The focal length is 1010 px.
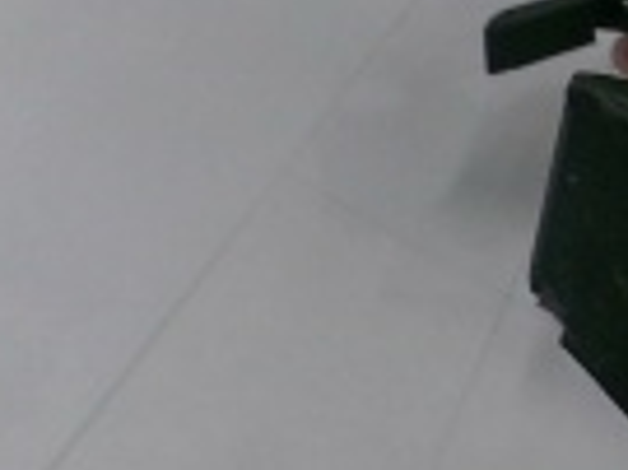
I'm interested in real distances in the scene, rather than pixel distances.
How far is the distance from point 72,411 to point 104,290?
48mm

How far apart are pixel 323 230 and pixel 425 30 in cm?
15.2

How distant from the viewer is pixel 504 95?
469mm

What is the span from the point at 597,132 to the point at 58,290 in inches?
9.41

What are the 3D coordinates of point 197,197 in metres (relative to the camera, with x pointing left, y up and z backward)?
(0.043, 0.013, -0.364)

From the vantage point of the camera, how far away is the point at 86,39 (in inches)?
15.95

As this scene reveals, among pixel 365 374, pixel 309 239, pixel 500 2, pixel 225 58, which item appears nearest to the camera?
pixel 365 374

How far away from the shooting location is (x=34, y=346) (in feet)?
0.979

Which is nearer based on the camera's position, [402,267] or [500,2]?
[402,267]

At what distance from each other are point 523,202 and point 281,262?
0.114 metres

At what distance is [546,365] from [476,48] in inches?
7.05

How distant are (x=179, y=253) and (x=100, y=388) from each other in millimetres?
63

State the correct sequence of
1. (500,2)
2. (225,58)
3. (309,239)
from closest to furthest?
1. (309,239)
2. (225,58)
3. (500,2)

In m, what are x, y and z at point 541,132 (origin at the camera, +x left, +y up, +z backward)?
(-0.094, 0.044, -0.458)

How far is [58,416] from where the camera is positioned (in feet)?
0.936

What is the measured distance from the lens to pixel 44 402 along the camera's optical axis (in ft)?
0.941

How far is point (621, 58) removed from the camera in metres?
0.410

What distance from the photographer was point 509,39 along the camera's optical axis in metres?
0.395

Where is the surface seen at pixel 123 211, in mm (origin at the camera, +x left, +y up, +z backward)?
(67, 8, -348)

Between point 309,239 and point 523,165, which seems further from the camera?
point 523,165

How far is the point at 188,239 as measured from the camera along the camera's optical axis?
1.144ft

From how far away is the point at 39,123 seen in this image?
363 mm
